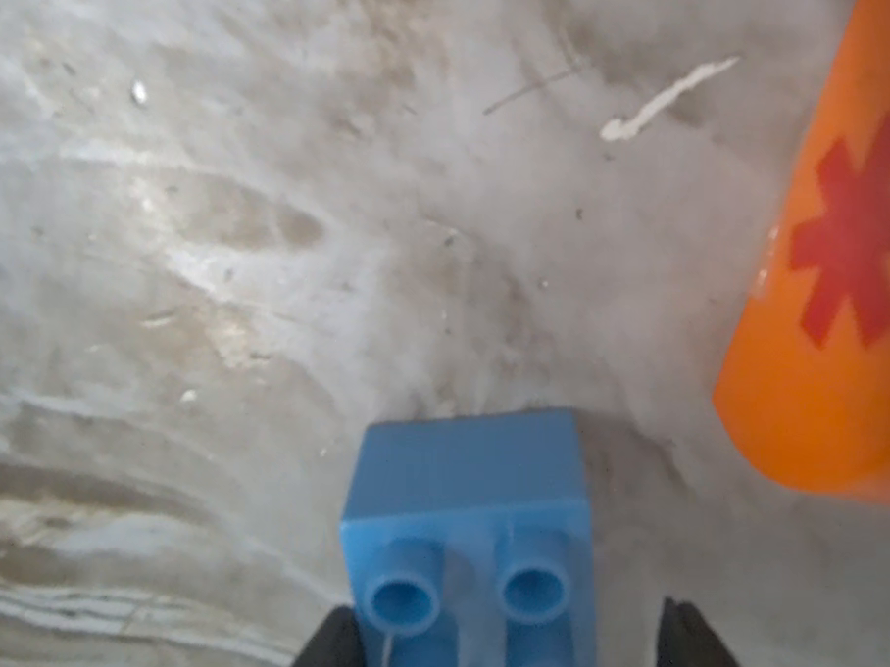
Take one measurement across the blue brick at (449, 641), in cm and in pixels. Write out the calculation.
Physical size ≈ 3.1 cm
Edges: (365, 648), (594, 630)
Apparent size = √((594 - 365)² + (648 - 630)²) = 230 px
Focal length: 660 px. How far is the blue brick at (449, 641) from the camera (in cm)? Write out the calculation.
Distance = focal length × physical size / apparent size = 660 × 3.1 / 230 = 8.9 cm
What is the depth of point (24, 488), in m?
0.101
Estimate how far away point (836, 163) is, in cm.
7.7
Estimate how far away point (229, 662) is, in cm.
11.6
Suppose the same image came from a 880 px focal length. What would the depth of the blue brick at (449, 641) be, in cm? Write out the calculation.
Distance = focal length × physical size / apparent size = 880 × 3.1 / 230 = 11.9 cm
